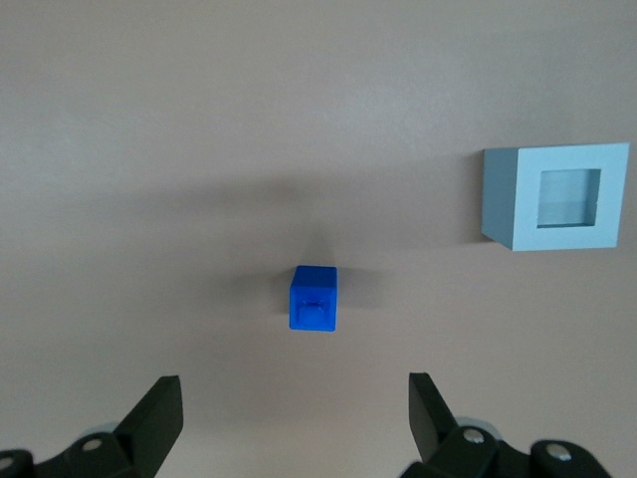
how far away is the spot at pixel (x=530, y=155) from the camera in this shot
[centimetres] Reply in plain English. From the lens, the spot at pixel (x=530, y=155) is about 32.2 centimetres away.
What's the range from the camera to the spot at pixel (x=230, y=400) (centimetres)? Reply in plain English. The spot at pixel (x=230, y=400) is at a depth of 48.0 centimetres.
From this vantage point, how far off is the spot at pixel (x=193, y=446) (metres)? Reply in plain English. Looking through the camera, the spot at pixel (x=193, y=446) is about 0.497 metres away.
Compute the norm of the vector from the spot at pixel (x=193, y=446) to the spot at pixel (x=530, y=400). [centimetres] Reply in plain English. The actual distance between the spot at pixel (x=193, y=446) and the spot at pixel (x=530, y=400) is close to 43.0 centimetres.
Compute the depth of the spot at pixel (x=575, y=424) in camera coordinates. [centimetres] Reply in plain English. From the lens, the spot at pixel (x=575, y=424) is about 47.0 centimetres away.
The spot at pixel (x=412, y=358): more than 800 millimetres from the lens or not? No
